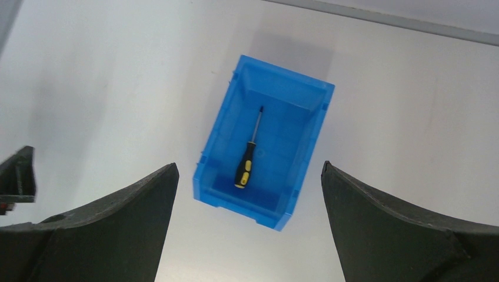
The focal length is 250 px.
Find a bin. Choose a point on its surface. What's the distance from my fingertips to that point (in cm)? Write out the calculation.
Where the fingertips would meet: pixel (248, 169), depth ≈ 14.9 cm
Bin: pixel (291, 147), depth ≈ 47.8 cm
Forward = object depth - fingertip depth = 47.8 - 14.9 = 32.9 cm
Right of the fingertips ≈ 7.7 cm
Down from the fingertips ≈ -0.5 cm
Distance = √(forward² + right² + down²) = √(32.9² + 7.7² + (-0.5)²) = 33.8 cm
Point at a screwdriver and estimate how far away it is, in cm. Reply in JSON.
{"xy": [247, 160], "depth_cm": 45.9}
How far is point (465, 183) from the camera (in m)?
0.459
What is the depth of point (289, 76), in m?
0.384
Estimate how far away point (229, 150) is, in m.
0.482
